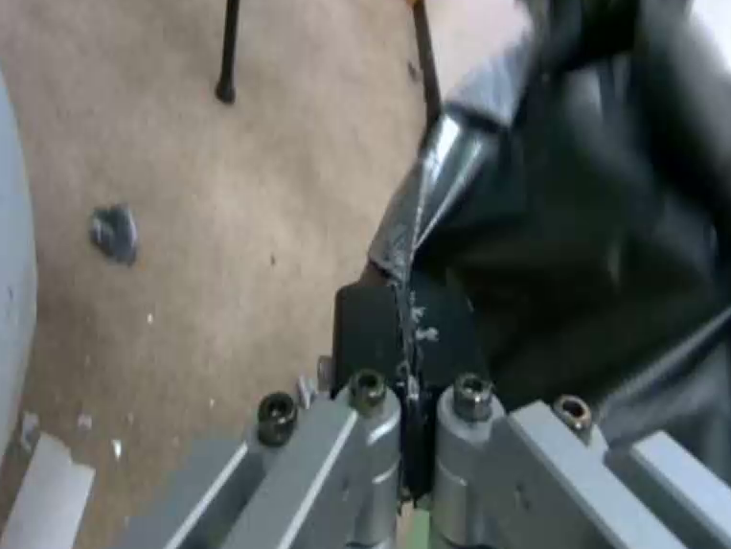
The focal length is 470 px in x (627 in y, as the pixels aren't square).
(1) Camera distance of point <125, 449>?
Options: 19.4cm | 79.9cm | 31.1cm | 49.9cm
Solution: 49.9cm
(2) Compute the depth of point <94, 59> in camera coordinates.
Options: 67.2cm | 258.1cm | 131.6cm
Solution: 67.2cm
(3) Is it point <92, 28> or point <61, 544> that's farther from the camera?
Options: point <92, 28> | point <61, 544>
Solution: point <92, 28>
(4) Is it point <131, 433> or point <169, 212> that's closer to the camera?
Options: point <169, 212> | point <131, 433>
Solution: point <131, 433>
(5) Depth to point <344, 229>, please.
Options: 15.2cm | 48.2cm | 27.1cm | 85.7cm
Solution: 85.7cm
